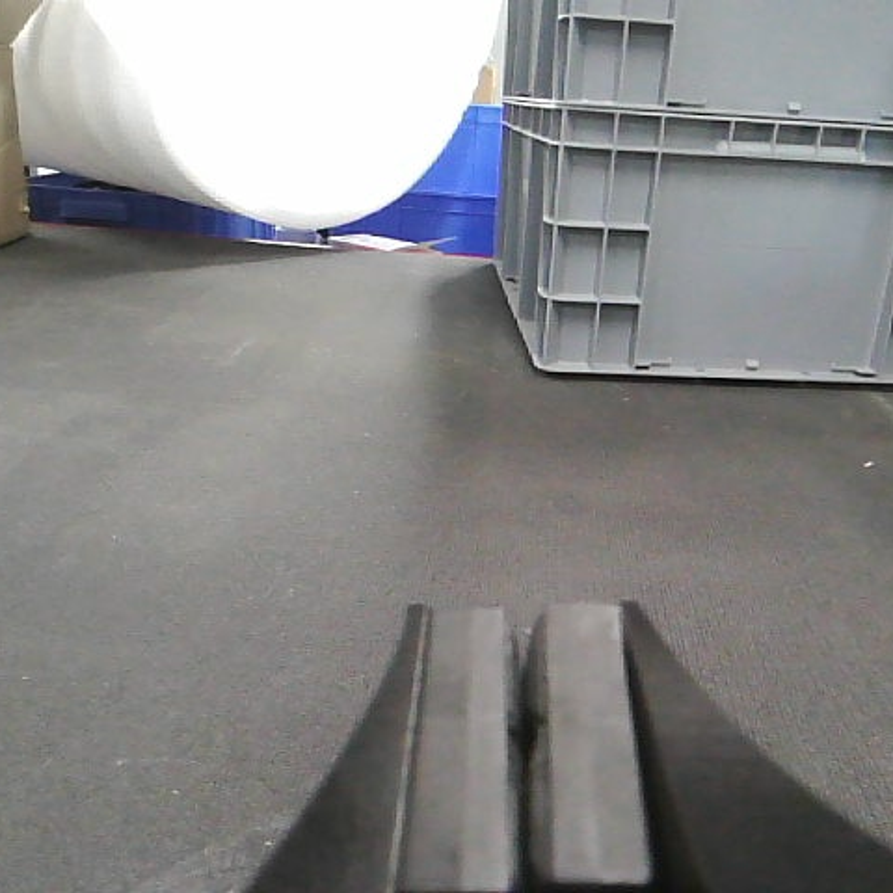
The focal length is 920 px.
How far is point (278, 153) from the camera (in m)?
1.222
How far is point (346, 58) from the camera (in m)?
1.256
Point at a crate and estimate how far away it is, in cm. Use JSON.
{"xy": [676, 242], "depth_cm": 81.5}
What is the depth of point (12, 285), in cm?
102.9
